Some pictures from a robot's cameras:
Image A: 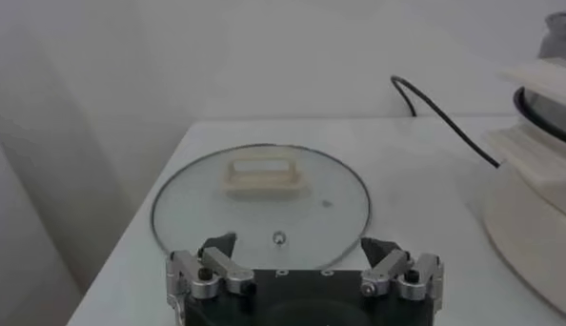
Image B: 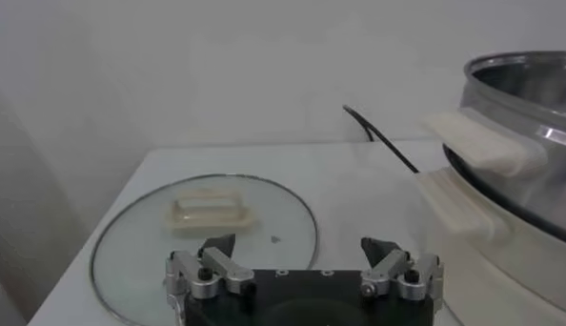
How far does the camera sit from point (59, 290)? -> Around 341 mm
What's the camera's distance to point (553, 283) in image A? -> Around 270 mm
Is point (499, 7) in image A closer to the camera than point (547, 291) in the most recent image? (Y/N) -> N
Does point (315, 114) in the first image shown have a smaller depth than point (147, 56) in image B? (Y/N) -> N
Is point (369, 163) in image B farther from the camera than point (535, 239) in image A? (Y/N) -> Y
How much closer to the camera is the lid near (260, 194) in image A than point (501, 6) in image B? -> 118 mm
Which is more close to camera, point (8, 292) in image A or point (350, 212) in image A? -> Point (350, 212) in image A
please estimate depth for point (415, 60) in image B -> Around 577 mm
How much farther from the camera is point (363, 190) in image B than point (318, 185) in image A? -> 67 mm
